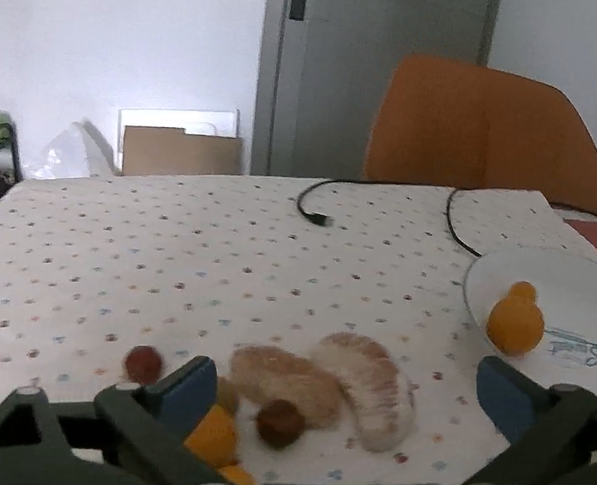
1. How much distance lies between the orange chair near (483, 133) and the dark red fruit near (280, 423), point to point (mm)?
around 677 mm
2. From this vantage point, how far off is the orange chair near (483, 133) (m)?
around 0.736 m
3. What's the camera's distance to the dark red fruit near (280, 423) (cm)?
around 21.5 cm
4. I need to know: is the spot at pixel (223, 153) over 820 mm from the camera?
yes
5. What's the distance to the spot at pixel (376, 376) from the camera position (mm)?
around 250 mm
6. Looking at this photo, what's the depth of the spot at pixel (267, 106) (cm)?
around 160.6 cm
